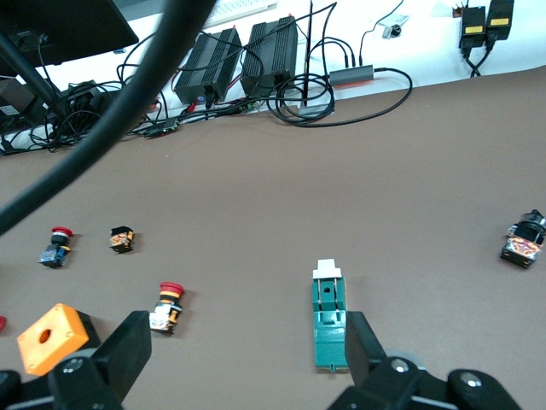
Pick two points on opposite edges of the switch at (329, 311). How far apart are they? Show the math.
Real size ≈ 14.2 cm
Edges: (328, 260), (331, 371)
Apparent size = √((331 - 328)² + (371 - 260)²) = 111 px
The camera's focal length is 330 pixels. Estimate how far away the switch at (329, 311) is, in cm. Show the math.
Depth = focal length × real size / apparent size = 330 × 14.2 / 111 = 42.2 cm
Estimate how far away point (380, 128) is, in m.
0.642
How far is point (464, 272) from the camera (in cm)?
45.3
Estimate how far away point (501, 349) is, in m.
0.394
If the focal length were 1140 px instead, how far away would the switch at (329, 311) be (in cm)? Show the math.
Depth = focal length × real size / apparent size = 1140 × 14.2 / 111 = 145.8 cm
